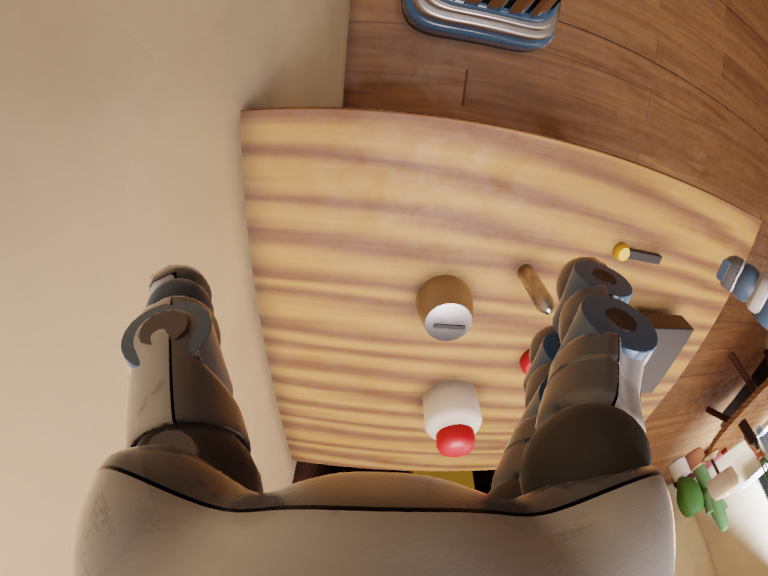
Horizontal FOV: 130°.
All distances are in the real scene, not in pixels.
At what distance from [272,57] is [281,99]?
7.6 cm

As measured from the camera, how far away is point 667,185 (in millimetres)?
324

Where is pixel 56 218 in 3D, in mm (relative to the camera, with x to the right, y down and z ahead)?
(-164, -35, 109)

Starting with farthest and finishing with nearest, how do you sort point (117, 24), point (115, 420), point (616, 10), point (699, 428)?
point (699, 428) → point (616, 10) → point (115, 420) → point (117, 24)

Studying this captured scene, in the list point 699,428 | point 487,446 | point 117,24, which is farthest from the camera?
point 699,428

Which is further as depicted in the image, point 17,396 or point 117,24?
point 117,24

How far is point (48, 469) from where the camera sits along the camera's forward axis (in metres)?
0.09

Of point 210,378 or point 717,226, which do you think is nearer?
point 210,378

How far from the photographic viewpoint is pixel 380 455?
0.65 meters

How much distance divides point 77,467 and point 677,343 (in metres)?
0.71

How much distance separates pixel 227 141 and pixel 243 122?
3.8 cm

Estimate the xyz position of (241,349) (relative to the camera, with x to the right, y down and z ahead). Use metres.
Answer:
(-0.179, 0.077, 0.392)

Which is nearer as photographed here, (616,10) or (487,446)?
(487,446)

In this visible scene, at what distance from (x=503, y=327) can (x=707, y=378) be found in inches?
112.57

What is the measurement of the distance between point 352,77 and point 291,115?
805mm

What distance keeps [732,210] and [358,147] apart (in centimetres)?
59.3

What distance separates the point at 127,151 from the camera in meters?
0.16

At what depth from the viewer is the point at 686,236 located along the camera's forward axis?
0.36 metres

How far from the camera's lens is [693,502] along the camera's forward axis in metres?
2.04

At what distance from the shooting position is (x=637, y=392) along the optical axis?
0.05m

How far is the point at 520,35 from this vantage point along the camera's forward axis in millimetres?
700

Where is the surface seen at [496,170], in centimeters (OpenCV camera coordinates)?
(12.3, -12.8, 33.8)

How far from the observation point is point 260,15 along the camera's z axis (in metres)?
0.28
